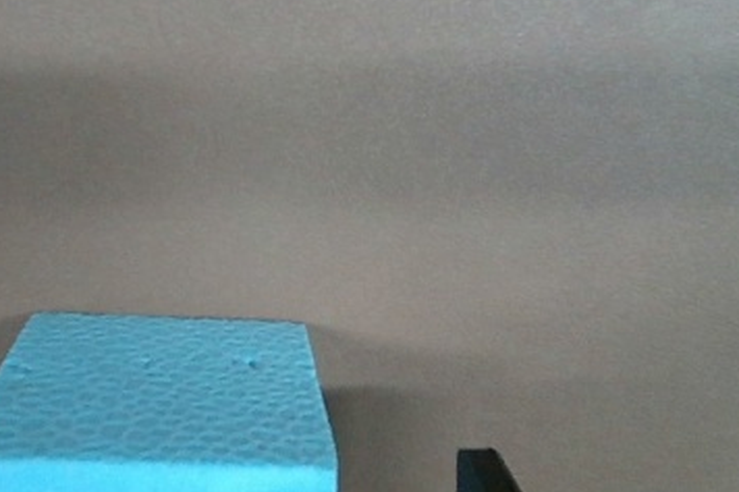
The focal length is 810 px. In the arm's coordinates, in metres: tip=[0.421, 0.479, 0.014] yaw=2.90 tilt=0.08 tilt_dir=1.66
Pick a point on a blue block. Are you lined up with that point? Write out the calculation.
Blue block: at (144, 461)
Going straight down, the gripper lands at: (223, 461)
Offset right in the picture ≈ -0.009 m
Offset up in the picture ≈ 0.025 m
Picture right, in the arm's axes = (cos(yaw), sin(yaw)) = (cos(2.90), sin(2.90)) = (-0.971, 0.239)
Picture up, in the arm's axes = (-sin(yaw), cos(yaw)) = (-0.239, -0.971)
Move = offset right · picture right + offset up · picture up = -0.009 · (-0.971, 0.239) + 0.025 · (-0.239, -0.971) = (0.003, -0.026) m
Goal = tip + move = (0.421, 0.479) + (0.003, -0.026) = (0.424, 0.453) m
Distance to move = √(0.003² + (-0.026)²) = 0.026 m
Lined up (within 0.02 m)? 0.026 ≥ 0.02, so no
